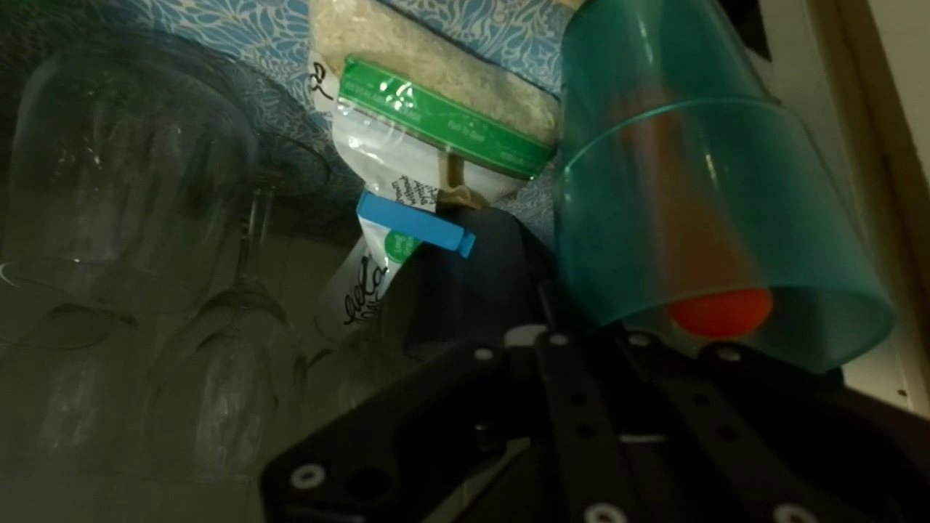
Prompt: From end to end, how long is the green strip @ (x=440, y=120), in mm?
Response: 99 mm.

Prompt: Estimate the green strip @ (x=440, y=120)'s real width, not how big it looks in the image. (in mm)
Response: Just about 19 mm.

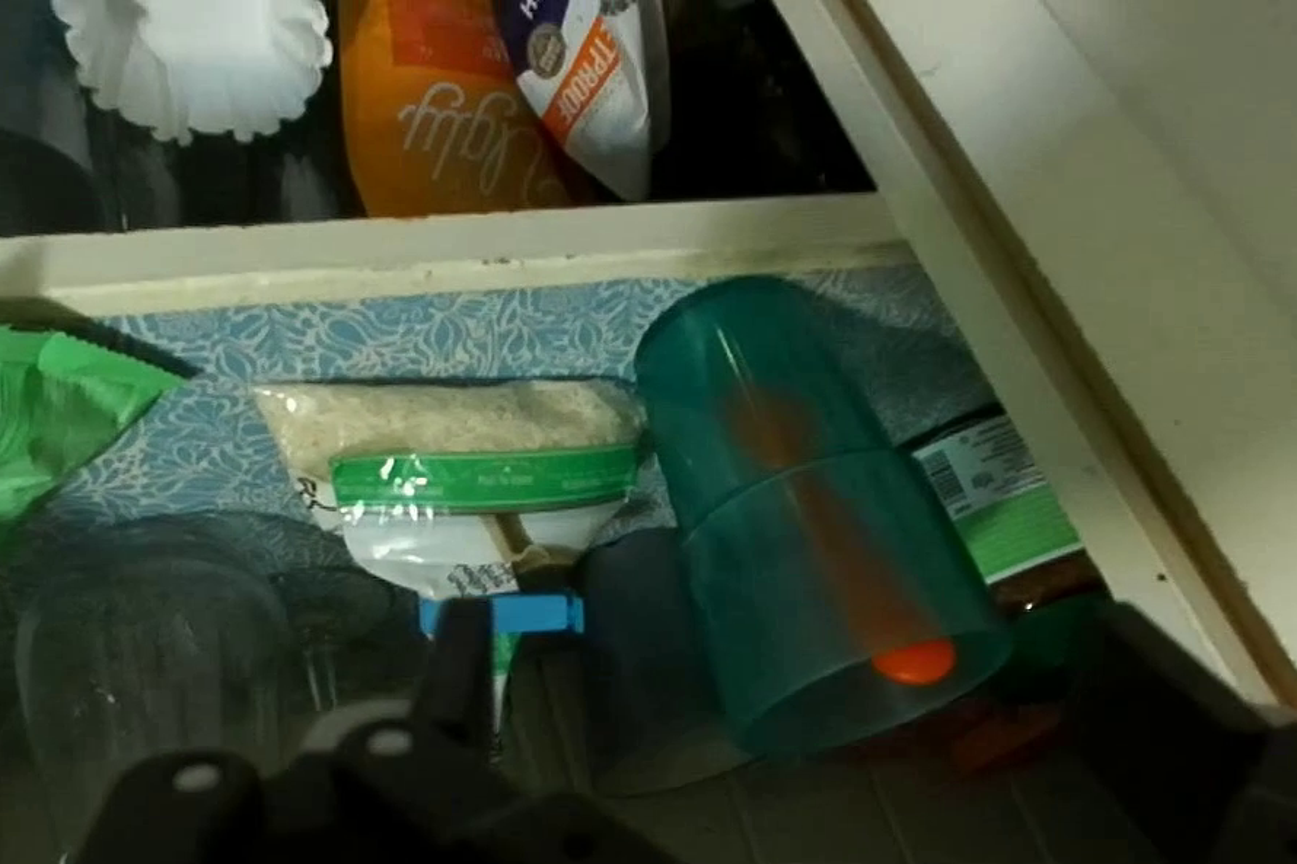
Prompt: From end to end, how long is the teal tumbler @ (x=850, y=624), in mm?
Response: 156 mm.

Prompt: Estimate the teal tumbler @ (x=850, y=624)'s real width, not how big it looks in the image. (in mm)
Response: Just about 75 mm.

